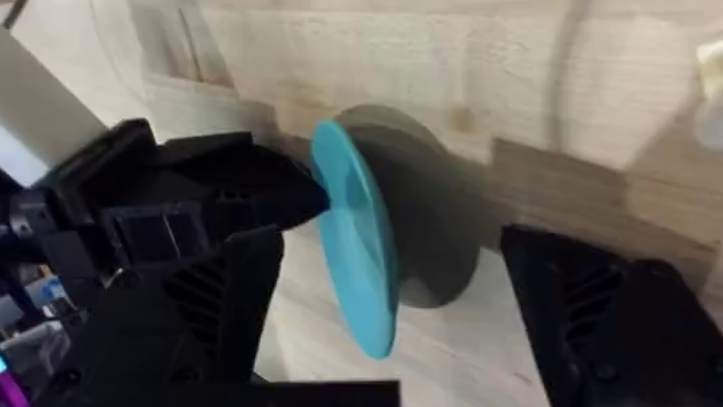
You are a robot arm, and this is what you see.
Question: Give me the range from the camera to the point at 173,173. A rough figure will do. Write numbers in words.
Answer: Twenty-five centimetres

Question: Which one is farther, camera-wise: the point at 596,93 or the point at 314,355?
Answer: The point at 314,355

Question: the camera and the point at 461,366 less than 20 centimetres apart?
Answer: No

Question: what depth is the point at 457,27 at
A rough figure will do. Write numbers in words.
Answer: Eighteen centimetres

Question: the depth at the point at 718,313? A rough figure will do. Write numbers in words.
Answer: Sixteen centimetres

